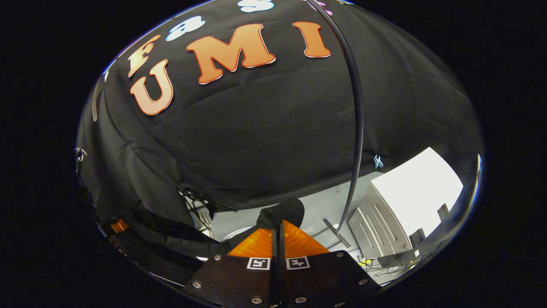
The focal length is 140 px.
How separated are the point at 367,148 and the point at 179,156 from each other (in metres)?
1.454

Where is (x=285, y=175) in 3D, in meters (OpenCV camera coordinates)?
(0.083, 0.152, 1.008)

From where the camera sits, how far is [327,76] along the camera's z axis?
0.569 m

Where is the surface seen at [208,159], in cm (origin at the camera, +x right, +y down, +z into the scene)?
(-42.1, 1.8, 79.7)

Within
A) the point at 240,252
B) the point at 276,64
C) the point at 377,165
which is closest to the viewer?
the point at 240,252

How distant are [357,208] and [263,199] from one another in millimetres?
782

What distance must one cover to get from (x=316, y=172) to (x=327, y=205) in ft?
1.104

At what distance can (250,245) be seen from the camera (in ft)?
0.278

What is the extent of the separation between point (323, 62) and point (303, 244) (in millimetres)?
801

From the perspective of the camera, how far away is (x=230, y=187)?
0.995 metres

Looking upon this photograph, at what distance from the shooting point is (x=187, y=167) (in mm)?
832

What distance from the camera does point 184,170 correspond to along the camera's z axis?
2.781ft

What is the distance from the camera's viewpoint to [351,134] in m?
0.856

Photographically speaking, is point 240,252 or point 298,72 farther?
point 298,72

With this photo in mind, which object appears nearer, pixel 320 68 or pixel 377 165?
pixel 320 68

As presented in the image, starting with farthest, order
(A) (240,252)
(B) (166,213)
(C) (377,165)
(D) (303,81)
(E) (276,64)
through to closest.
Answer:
1. (C) (377,165)
2. (B) (166,213)
3. (D) (303,81)
4. (E) (276,64)
5. (A) (240,252)

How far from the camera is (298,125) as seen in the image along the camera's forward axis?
750 mm

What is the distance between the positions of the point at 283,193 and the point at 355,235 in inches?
28.68

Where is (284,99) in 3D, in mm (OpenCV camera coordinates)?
(50, -332, 630)

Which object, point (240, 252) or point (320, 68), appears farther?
point (320, 68)

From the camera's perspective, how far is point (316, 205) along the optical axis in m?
1.036

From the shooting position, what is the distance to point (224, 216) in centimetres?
113.5

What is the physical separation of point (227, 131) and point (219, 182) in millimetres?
472
